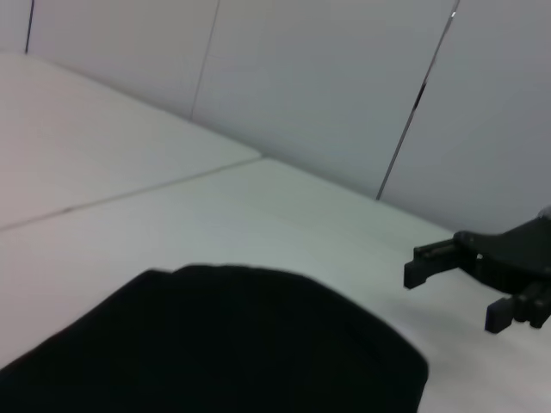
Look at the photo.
the spot at [337, 182] vs the spot at [273, 268] nearer ... spot at [273, 268]
the spot at [396, 67] depth estimate (millimetres) ... 794
depth at the spot at [63, 27] (millimetres) ... 1006
3D distance between the spot at [63, 27] and the spot at [462, 367] (millimetres) ... 919
